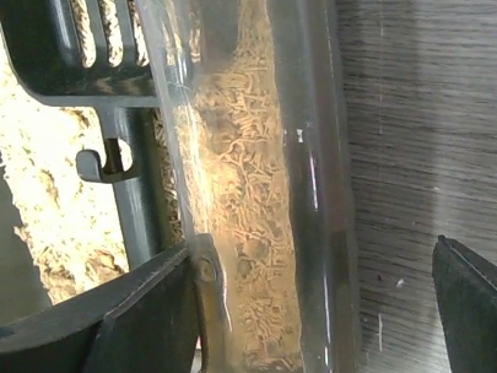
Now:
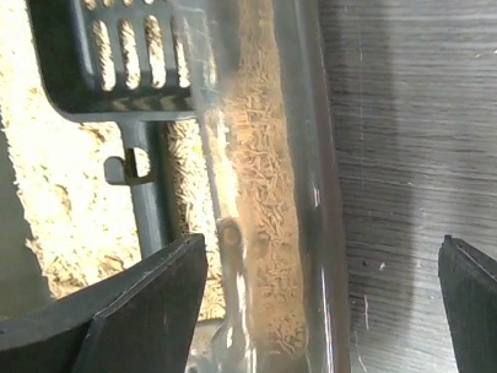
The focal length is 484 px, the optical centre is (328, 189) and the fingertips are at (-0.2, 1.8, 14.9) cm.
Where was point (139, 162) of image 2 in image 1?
[123, 153]
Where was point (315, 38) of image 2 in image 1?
[322, 12]
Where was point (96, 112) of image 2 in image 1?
[72, 94]
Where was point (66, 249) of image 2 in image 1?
[56, 239]
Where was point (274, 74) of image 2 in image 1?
[270, 56]
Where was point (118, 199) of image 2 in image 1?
[105, 191]
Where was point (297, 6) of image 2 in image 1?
out of view
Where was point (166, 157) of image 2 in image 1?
[153, 147]
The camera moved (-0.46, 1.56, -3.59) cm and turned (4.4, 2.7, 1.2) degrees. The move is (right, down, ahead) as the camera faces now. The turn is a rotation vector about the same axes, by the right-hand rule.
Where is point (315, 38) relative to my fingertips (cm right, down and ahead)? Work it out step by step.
Match in image 1: (322, 12)
Lens distortion: small
Corrected for the turn = (322, 12) rotated by (-4.4, -2.7, -1.2) degrees = (296, 53)
Shift in x = 296 - 315 = -19 px
Pixels from centre = 296 - 328 = -32 px
Depth = (focal length · move right - pixels from centre · move ahead) / shift = (484 · (-0.46) - (-32) · (-3.59)) / (-19) = (-222.64 - 114.88) / (-19) = -337.52 / (-19) = 17.8 cm
Right of the camera = (x - centre x) · depth / focal length = (315 - 328) · 17.8 / 484 = -0.5 cm
Down from the camera = (y - centre y) · depth / focal length = (38 - 189) · 17.8 / 484 = -5.6 cm
From the fingertips = (right, down, depth) - fingertips = (-0.5, -5.6, 17.8) - (-0.2, 1.8, 14.9) = (-0.3, -7.4, 2.9) cm
Between the fingers? no
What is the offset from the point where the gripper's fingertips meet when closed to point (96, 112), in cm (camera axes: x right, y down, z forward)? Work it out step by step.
Match in image 1: (72, 94)
Lens distortion: small
Corrected for the turn = (72, 94) rotated by (-4.4, -2.7, -1.2) degrees = (44, 136)
Shift in x = 44 - 96 = -52 px
Pixels from centre = 44 - 328 = -284 px
Depth = (focal length · move right - pixels from centre · move ahead) / shift = (484 · (-0.46) - (-284) · (-3.59)) / (-52) = (-222.64 - 1019.56) / (-52) = -1242.2 / (-52) = 23.9 cm
Right of the camera = (x - centre x) · depth / focal length = (96 - 328) · 23.9 / 484 = -11.5 cm
Down from the camera = (y - centre y) · depth / focal length = (112 - 189) · 23.9 / 484 = -3.8 cm
From the fingertips = (right, down, depth) - fingertips = (-11.5, -3.8, 23.9) - (-0.2, 1.8, 14.9) = (-11.3, -5.6, 9.0) cm
Between the fingers? no
